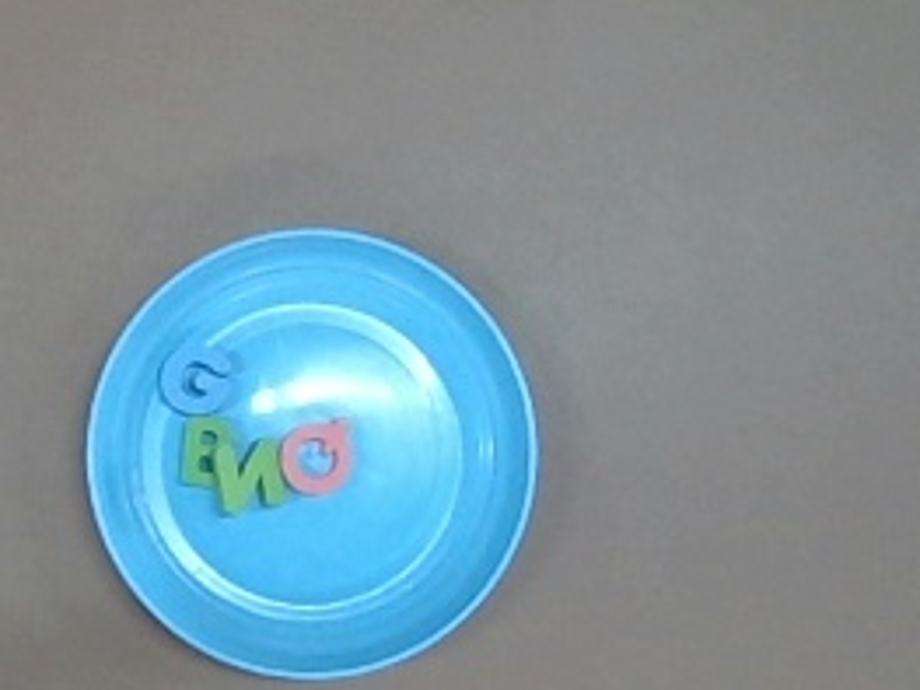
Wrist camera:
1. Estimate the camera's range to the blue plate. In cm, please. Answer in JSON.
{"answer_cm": 61.4}
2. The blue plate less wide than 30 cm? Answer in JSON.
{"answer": true}
